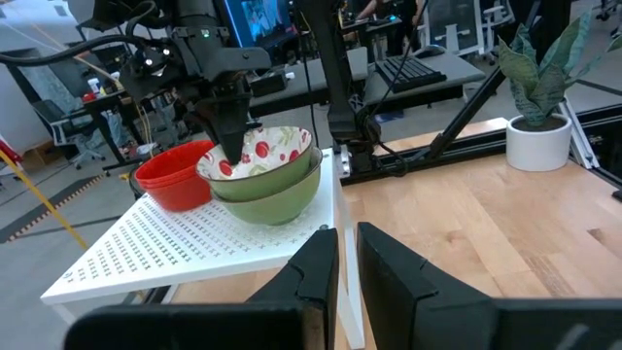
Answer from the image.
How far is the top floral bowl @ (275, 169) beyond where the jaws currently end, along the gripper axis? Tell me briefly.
Still 6.3 in.

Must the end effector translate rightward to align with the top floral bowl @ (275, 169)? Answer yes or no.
no

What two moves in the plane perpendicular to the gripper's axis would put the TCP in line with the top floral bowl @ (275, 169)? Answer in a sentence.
Go 1.7 in to the left and 1.2 in down.

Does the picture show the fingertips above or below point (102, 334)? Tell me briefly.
In the picture, the fingertips are above point (102, 334).

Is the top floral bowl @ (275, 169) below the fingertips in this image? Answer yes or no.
No.

